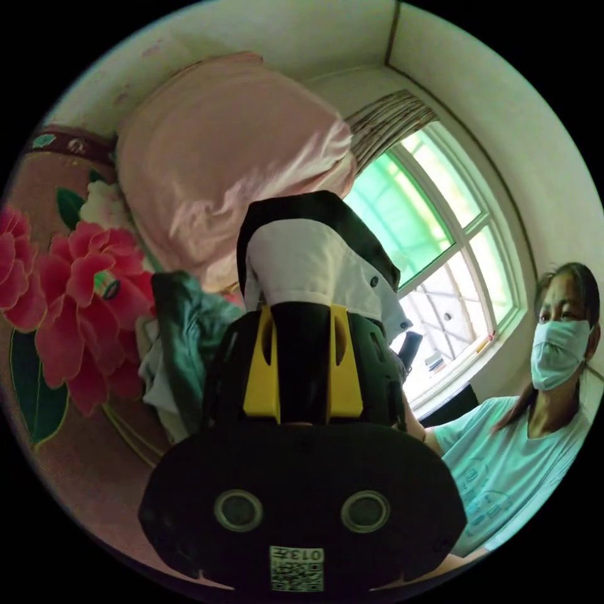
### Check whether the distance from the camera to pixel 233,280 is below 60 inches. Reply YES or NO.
YES.

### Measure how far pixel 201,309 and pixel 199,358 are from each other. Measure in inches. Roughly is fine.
Around 4 inches.

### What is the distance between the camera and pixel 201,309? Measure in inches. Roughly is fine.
Around 13 inches.

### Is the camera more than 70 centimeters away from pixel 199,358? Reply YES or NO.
NO.

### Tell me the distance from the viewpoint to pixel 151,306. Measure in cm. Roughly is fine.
Around 44 centimeters.

